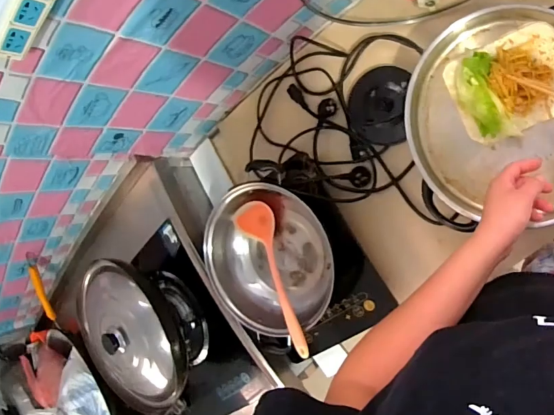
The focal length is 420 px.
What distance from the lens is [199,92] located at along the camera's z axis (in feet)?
2.612

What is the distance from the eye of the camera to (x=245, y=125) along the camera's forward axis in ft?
3.069

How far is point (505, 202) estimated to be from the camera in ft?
1.339

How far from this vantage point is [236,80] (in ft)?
2.744

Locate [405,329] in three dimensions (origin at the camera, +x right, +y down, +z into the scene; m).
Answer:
(0.125, 0.128, 0.408)

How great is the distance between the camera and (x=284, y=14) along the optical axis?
67.9 cm

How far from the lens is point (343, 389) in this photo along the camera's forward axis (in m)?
0.390

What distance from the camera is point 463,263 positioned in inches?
16.08

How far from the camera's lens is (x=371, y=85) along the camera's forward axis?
76.4 centimetres

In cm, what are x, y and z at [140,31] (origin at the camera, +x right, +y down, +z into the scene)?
(-22.3, -23.8, 55.8)

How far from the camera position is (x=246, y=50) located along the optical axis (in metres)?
0.751

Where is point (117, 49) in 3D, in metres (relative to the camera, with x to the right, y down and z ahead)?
(-0.261, -0.216, 0.572)
